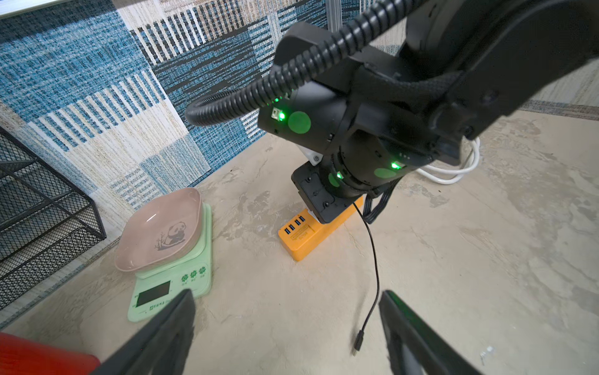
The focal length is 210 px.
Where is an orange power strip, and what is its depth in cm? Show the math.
Position in the image: (302, 233)
Endpoints: (303, 210), (327, 236)
Size in pixels = √((327 − 303)² + (236 − 210)²) = 35 px
Real size ≈ 5.5 cm
Distance = focal length × real size ÷ size in pixels = 210 × 5.5 ÷ 35 = 33.0 cm
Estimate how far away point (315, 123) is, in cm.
13.5
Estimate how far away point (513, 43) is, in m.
0.080
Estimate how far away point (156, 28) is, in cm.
41.4
